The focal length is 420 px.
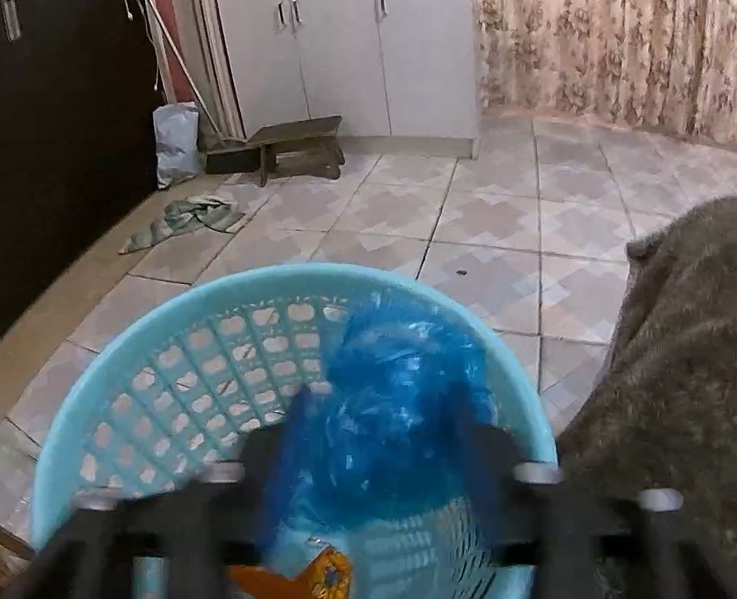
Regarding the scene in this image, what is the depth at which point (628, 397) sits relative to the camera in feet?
0.59

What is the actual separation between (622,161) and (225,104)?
65.82 inches

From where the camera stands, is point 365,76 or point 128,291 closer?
point 128,291

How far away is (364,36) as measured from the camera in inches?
51.35

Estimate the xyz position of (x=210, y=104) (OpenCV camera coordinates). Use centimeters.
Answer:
(-68.1, -82.6, 158.4)

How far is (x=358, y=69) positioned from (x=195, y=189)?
80.8cm

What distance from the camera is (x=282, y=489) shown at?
0.08 m

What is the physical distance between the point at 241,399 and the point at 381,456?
0.677ft

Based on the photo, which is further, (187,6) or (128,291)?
(187,6)

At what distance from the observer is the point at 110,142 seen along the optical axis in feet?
4.51

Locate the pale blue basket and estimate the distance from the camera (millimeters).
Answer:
[100, 368], 210 millimeters

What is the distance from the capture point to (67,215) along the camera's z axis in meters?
1.26

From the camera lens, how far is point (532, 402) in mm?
164

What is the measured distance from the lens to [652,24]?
131.6 centimetres

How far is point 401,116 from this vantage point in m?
1.49

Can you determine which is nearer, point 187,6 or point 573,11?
point 187,6

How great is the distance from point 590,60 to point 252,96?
5.129 feet

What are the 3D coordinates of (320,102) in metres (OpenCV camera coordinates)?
(-0.190, -0.766, 1.528)
